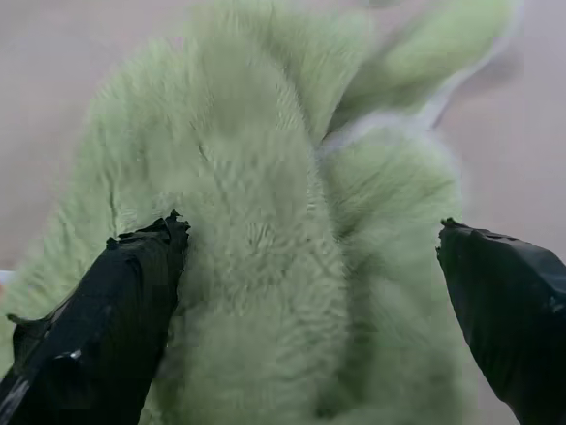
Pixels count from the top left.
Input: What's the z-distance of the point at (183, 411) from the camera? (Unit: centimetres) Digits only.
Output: 8.0
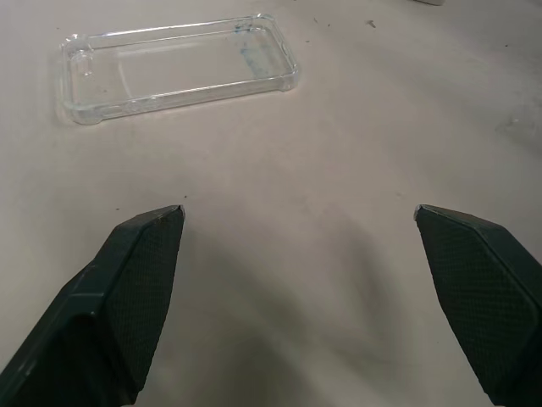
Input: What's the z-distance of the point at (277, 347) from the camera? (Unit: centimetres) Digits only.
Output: 10.5
